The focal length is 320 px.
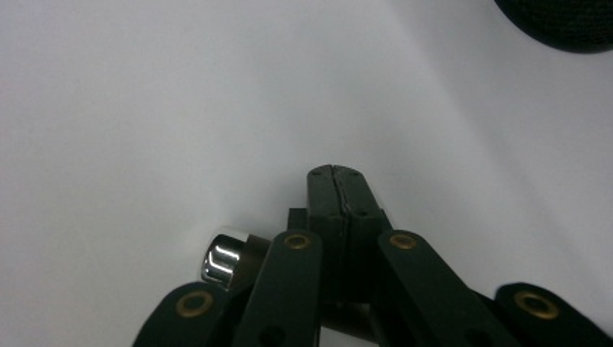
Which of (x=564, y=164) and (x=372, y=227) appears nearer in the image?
(x=372, y=227)

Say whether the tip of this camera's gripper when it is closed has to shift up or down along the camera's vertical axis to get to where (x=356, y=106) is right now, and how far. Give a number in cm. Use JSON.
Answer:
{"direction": "up", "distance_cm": 3.2}

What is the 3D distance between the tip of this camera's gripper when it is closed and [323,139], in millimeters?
20

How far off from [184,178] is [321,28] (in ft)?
0.26

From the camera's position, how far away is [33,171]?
10.8 cm

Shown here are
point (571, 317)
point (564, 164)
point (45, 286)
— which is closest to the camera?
point (571, 317)

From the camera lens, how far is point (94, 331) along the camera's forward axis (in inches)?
4.00

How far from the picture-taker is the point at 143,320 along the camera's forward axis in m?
0.10

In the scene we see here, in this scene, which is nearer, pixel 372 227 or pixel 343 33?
pixel 372 227

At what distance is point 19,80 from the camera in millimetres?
114

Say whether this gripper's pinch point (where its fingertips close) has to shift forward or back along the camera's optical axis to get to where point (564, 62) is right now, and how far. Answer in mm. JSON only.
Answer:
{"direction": "forward", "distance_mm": 20}

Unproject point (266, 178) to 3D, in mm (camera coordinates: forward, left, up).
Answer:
(114, 14, -2)

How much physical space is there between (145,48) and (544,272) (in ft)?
0.57

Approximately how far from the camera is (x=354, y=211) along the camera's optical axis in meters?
0.07

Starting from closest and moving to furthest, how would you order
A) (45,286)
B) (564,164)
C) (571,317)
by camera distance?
(571,317)
(45,286)
(564,164)

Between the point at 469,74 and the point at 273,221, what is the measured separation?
0.10m

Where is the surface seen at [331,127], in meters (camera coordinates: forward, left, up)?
(0.120, -0.010, 0.017)

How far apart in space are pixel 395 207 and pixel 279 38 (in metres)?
0.08

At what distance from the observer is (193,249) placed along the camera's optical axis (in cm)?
10.8

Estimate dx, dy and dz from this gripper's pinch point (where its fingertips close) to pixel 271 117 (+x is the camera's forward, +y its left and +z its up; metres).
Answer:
(0.006, 0.022, 0.027)

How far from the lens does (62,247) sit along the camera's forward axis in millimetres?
105

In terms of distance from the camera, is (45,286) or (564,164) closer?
(45,286)

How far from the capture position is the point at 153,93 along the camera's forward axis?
0.383ft

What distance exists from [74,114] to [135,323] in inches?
3.01

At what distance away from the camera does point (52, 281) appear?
0.10 meters

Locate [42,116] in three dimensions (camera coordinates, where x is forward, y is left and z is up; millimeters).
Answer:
(112, 95, 20)

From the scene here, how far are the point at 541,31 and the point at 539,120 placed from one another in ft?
0.12
